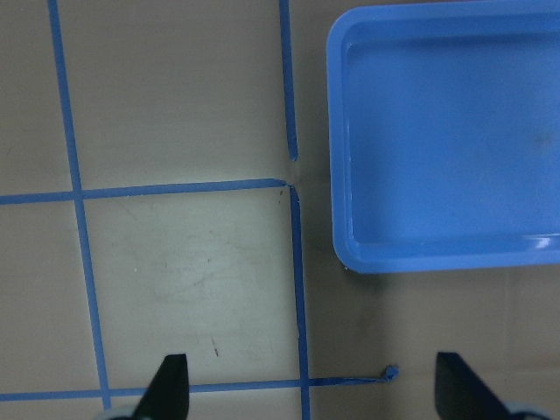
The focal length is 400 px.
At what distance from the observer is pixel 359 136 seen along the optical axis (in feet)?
1.440

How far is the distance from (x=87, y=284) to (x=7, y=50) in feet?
0.884

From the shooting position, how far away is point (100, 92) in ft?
1.429

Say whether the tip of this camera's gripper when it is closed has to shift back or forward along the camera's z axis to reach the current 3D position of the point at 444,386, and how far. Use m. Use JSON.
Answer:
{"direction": "back", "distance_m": 0.022}

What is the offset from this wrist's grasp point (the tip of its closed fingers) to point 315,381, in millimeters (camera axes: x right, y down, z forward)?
(26, 150, 327)

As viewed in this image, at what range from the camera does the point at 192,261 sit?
465 millimetres

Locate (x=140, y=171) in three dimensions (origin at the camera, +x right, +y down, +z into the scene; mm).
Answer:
(-159, -42, 449)

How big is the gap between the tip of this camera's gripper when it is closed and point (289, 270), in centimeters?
30.6

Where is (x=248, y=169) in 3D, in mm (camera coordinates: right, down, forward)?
(-40, -44, 448)

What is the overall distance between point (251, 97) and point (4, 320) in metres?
0.392

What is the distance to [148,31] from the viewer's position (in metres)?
0.426

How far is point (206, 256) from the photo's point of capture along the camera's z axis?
46.4 cm

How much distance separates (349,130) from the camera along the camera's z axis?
0.438 metres

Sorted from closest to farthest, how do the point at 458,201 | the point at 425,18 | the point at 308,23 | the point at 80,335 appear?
the point at 425,18, the point at 308,23, the point at 458,201, the point at 80,335

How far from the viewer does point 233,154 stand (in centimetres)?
44.5

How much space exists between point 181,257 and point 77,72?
23.0 centimetres

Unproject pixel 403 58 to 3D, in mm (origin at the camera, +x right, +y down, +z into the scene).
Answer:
(126, -159, 426)

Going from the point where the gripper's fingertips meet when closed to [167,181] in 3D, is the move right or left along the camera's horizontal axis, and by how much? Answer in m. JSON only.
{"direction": "left", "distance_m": 0.141}

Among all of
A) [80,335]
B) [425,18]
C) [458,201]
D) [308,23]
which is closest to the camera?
[425,18]

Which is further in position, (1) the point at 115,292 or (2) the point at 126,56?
(1) the point at 115,292

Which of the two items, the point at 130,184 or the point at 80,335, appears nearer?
the point at 130,184

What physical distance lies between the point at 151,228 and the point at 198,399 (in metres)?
0.217

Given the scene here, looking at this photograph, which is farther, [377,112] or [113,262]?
[113,262]

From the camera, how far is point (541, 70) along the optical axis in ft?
1.398

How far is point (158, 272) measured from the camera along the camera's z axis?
1.534ft

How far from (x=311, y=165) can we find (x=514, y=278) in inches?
10.57

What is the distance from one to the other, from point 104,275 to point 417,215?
0.364 metres
